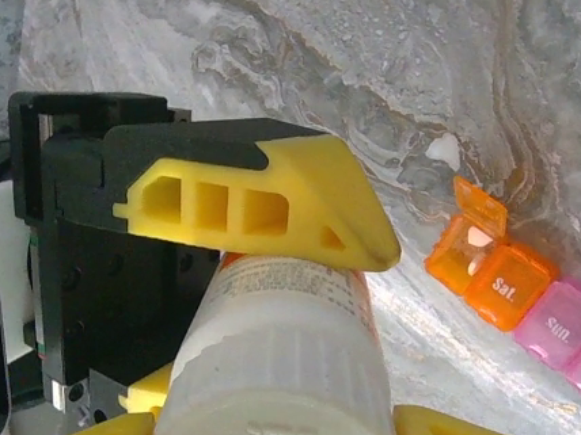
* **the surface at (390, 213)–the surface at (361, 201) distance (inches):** 8.3
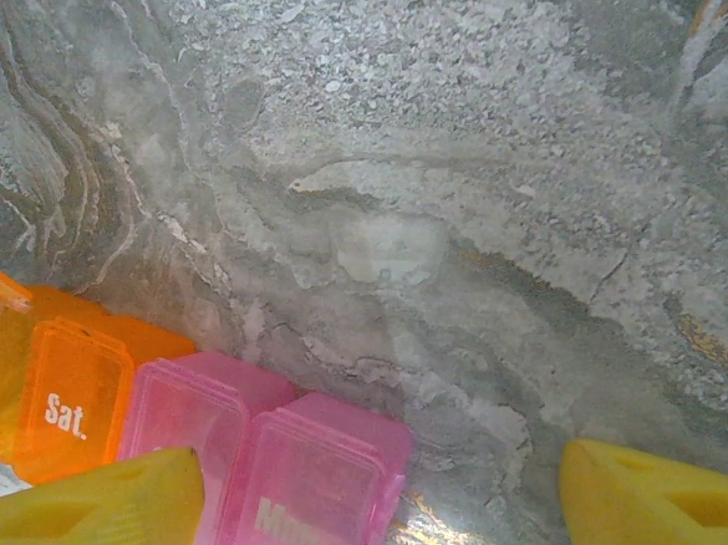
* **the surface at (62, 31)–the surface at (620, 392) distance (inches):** 6.5
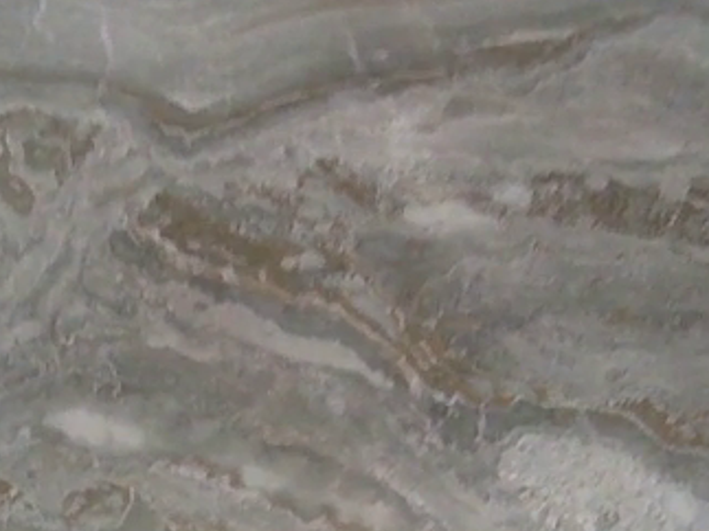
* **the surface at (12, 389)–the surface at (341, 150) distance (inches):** 6.2
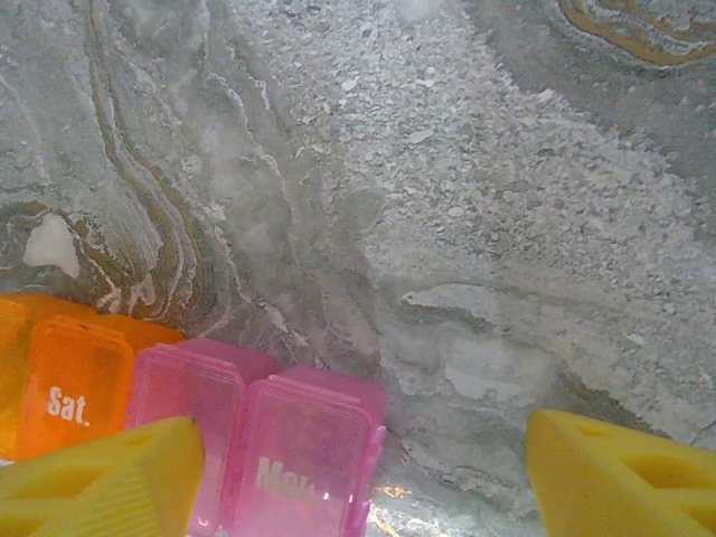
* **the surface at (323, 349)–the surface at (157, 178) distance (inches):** 2.7
